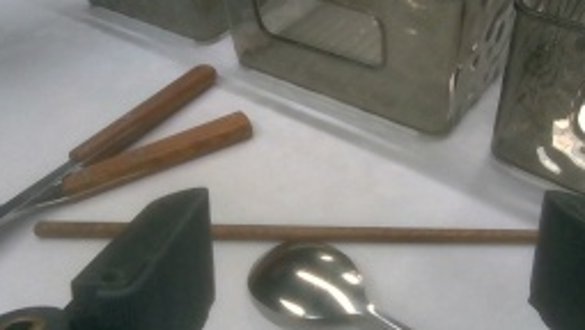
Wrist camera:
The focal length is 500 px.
what depth is the spoon at column 324, row 289 at
a) 38.1 centimeters
b) 19.9 centimeters
b
closer to camera: point column 106, row 69 or point column 269, row 138?
a) point column 106, row 69
b) point column 269, row 138
b
Next, the distance between point column 244, row 120 and the spoon at column 324, row 289.
a) 24.2 centimeters
b) 11.0 centimeters
b
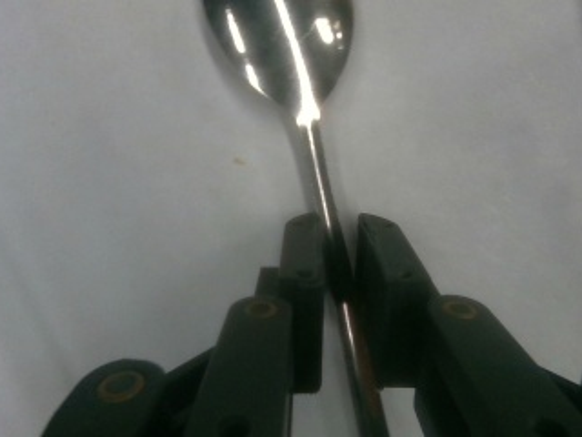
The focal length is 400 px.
what depth is the metal spoon at column 282, row 44 at
a) 18.6 centimeters
b) 5.8 centimeters
c) 12.6 centimeters
d) 8.5 centimeters
d
Next, the distance between point column 497, row 111 and the metal spoon at column 282, row 44.
a) 6.5 centimeters
b) 11.0 centimeters
a
